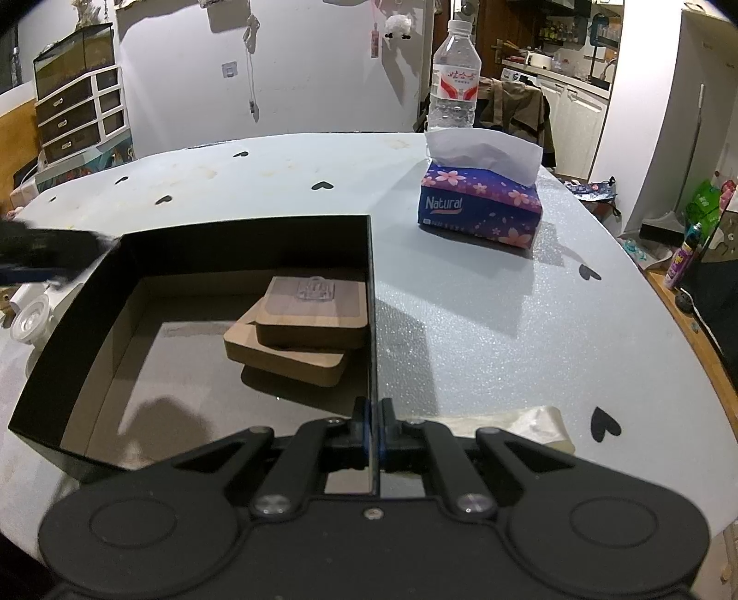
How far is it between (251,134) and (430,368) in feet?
3.921

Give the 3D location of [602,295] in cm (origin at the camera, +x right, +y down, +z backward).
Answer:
(21.2, -2.3, -27.3)

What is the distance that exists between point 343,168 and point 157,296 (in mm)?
305

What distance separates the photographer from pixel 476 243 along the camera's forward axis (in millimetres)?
318

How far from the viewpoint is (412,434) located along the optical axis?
92mm

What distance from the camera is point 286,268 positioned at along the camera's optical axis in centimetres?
23.8

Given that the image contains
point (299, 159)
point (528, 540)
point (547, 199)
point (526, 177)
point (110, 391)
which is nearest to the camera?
point (528, 540)

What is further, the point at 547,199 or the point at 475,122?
the point at 475,122

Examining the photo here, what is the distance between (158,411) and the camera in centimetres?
18.2

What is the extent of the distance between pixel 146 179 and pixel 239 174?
0.655ft

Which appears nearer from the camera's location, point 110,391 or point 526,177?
point 110,391

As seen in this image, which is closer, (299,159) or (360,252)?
(360,252)

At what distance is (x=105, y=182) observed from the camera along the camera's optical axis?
48.4cm

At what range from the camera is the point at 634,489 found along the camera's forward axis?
4.9 centimetres

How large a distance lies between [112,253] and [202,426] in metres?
0.145

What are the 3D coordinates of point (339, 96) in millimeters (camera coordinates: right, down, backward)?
(-126, -758, -982)

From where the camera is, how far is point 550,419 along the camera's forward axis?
0.176 m

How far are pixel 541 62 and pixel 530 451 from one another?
9.321 ft

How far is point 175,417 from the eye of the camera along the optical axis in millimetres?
180

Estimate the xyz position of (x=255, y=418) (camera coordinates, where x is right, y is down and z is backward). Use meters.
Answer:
(-0.070, 0.057, -0.185)

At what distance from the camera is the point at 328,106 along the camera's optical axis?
1.007 metres

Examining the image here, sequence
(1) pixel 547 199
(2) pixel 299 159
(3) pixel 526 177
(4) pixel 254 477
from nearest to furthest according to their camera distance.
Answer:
(4) pixel 254 477, (3) pixel 526 177, (1) pixel 547 199, (2) pixel 299 159

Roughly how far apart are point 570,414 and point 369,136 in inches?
21.72
